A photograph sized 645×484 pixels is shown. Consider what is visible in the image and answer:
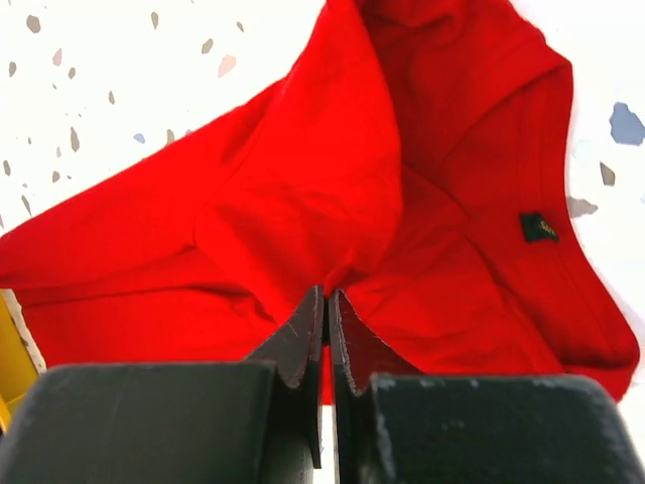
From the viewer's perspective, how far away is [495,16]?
0.19 meters

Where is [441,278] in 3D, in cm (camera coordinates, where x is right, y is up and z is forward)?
(6.7, -1.8, 23.8)

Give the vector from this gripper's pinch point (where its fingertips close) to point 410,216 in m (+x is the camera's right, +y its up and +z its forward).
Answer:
(0.048, 0.037, 0.083)

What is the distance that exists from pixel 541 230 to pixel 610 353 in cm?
7.5

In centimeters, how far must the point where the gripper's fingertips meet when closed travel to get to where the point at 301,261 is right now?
11.1

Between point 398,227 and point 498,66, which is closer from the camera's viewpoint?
point 498,66

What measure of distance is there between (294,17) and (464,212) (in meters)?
0.15

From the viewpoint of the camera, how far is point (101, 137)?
0.35 metres

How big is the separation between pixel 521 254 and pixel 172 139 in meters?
0.27

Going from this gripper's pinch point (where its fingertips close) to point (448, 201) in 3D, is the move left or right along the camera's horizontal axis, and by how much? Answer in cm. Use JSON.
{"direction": "right", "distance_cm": 6.8}

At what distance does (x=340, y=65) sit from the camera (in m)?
0.20

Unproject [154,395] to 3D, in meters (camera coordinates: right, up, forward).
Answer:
(-0.014, -0.012, 0.032)

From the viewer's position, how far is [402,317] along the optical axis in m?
0.25

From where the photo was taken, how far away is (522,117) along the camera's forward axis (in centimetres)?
19.7

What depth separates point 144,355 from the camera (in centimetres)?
40.8

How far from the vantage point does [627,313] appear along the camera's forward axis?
0.673ft

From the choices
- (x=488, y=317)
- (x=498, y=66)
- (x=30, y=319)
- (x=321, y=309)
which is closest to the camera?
(x=321, y=309)

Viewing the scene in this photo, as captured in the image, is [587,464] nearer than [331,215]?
Yes

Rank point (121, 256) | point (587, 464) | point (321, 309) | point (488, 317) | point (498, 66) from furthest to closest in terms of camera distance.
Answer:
point (121, 256)
point (488, 317)
point (498, 66)
point (321, 309)
point (587, 464)

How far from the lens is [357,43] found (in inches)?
7.58

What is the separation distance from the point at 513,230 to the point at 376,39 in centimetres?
12.8

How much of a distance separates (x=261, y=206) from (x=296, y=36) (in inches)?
4.22

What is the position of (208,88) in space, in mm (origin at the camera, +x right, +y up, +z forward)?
(-88, 115, 284)

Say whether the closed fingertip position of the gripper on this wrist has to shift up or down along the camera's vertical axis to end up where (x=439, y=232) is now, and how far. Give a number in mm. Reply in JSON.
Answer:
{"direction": "up", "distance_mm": 27}

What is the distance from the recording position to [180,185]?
0.30m

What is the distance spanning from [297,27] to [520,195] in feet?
0.54

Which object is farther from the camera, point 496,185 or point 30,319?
point 30,319
